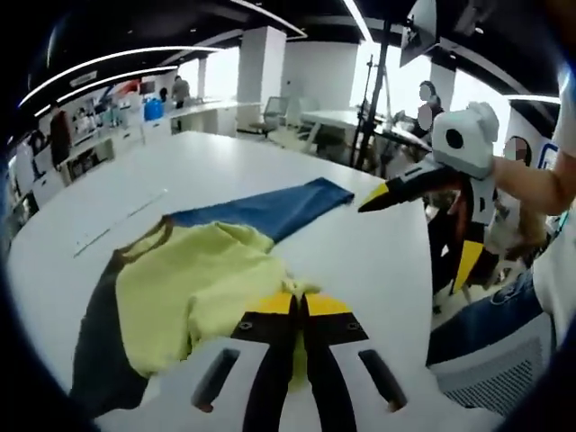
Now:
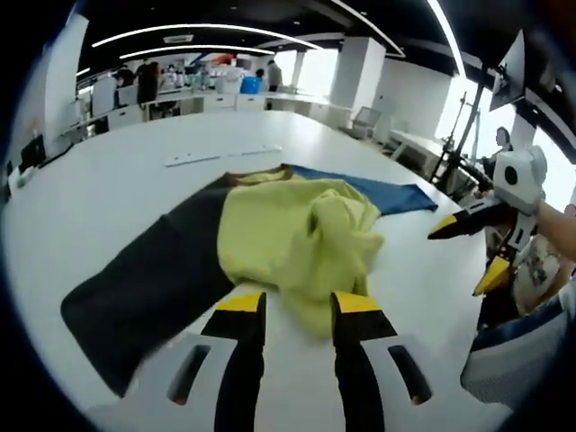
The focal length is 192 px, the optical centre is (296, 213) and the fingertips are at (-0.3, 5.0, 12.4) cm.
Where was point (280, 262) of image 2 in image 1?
[177, 348]
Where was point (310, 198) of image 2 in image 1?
[189, 256]
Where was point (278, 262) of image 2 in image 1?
[175, 348]
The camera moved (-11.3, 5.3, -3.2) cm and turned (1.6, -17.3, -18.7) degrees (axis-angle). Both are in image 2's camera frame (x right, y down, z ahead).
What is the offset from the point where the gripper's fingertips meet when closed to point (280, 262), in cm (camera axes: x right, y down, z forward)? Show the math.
Same point in image 1: (177, 348)
Lens distortion: too large to triangulate
Depth ~ 20.0 cm
Right of the camera = (x - centre x) * depth / focal length = (280 - 296) * 20.0 / 192 = -1.7 cm
Down from the camera = (y - centre y) * depth / focal length = (262 - 213) * 20.0 / 192 = 5.1 cm
Offset = (right, down, depth) - fingertips = (-1.7, 5.1, 20.0) - (-0.3, 5.0, 12.4) = (-1.4, 0.1, 7.6) cm
If I closed now, would that point be between the fingertips? no
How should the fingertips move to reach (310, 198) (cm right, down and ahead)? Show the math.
Same point in image 1: (189, 256)
Lens distortion: too large to triangulate
Depth ~ 30.2 cm
Right of the camera = (x - centre x) * depth / focal length = (310 - 296) * 30.2 / 192 = 2.2 cm
Down from the camera = (y - centre y) * depth / focal length = (198 - 213) * 30.2 / 192 = -2.4 cm
Offset = (right, down, depth) - fingertips = (2.2, -2.4, 30.2) - (-0.3, 5.0, 12.4) = (2.5, -7.4, 17.8) cm
If I closed now, would that point be between the fingertips? no
